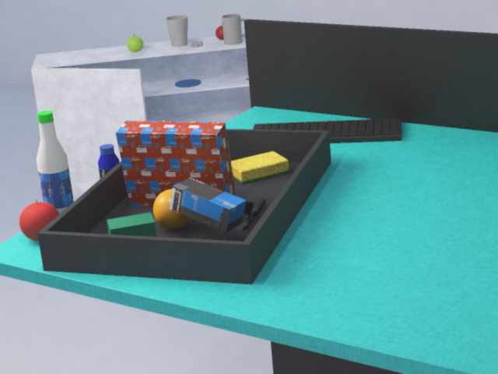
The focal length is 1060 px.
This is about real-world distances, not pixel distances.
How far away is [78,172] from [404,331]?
2.617 metres

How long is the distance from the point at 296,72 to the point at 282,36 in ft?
0.317

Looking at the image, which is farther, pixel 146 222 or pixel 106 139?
pixel 106 139

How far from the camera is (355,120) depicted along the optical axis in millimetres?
2567

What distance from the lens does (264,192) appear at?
7.250 feet

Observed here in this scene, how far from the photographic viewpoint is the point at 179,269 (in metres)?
1.856

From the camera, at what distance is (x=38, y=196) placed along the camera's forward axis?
4.866 m

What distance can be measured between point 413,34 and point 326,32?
0.232 meters

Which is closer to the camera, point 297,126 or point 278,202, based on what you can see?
point 278,202

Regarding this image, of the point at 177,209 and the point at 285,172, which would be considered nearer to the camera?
the point at 177,209

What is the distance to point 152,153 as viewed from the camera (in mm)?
2118

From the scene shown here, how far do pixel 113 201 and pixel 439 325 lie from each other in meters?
0.816

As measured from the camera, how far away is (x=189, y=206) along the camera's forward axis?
196.8 cm

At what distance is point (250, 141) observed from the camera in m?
2.378

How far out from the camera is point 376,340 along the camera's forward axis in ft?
5.296

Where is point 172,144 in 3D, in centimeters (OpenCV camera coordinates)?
(-15.1, -8.3, 209.4)

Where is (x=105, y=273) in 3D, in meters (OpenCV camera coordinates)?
(-0.257, 0.155, 1.906)
